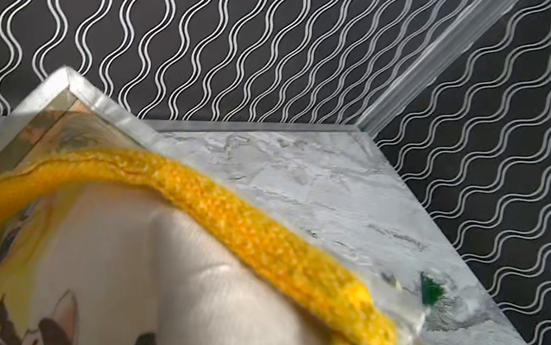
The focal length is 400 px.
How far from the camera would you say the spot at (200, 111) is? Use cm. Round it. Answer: 62cm
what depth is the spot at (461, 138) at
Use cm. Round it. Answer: 84cm
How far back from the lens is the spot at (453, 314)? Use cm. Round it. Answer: 68cm
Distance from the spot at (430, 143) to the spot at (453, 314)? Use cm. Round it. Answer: 31cm
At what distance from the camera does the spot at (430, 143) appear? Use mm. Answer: 874mm
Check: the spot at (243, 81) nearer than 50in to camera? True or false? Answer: True
